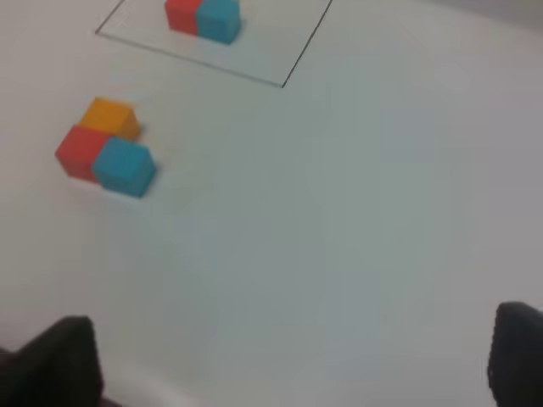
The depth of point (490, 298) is forty-six centimetres.
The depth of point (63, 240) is fifty centimetres.
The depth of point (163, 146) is fifty-six centimetres.
